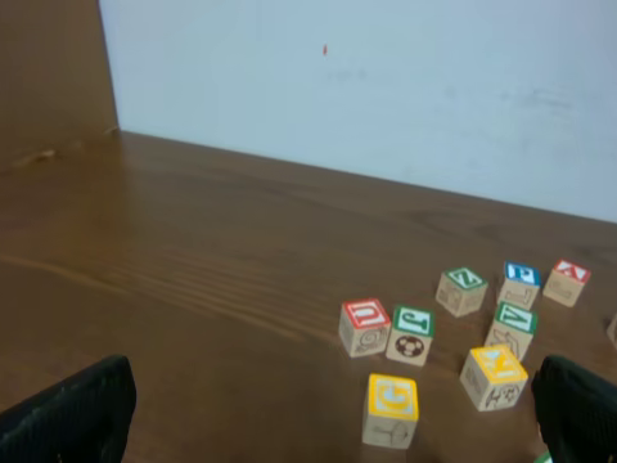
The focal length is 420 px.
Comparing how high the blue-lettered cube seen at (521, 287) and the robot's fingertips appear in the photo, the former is higher.
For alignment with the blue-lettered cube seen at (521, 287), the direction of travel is right.
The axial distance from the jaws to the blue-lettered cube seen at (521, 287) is 244 millimetres.
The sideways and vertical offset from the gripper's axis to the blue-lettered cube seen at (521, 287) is 172 millimetres to the right and 137 millimetres down.
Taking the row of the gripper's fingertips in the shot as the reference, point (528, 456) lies below it.
